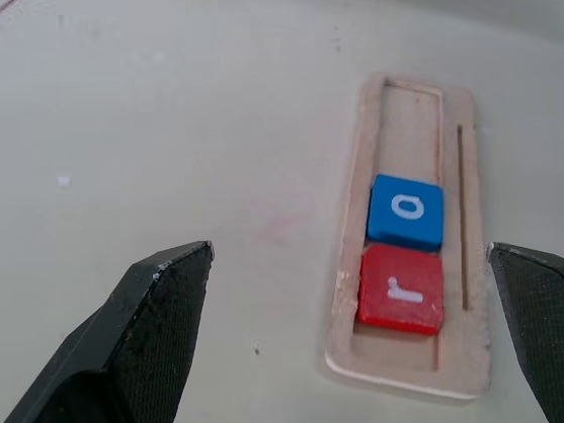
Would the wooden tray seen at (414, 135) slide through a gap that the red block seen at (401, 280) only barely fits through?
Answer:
no
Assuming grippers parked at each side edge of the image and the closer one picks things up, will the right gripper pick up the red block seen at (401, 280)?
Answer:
yes
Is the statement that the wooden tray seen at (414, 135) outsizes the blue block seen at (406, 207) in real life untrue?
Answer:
no
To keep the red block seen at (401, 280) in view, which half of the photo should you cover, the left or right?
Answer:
left
